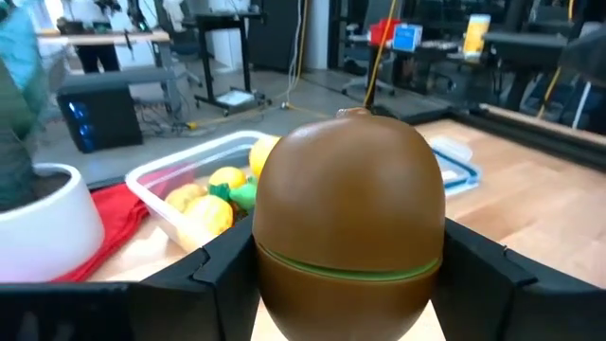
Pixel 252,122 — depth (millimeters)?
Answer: 3103 mm
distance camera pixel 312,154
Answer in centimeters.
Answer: 6.5 cm
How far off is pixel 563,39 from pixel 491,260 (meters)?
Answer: 1.024 m
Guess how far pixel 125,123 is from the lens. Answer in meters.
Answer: 2.625 m
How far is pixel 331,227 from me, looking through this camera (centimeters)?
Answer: 6.3 cm
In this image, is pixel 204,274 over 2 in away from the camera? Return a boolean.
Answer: True
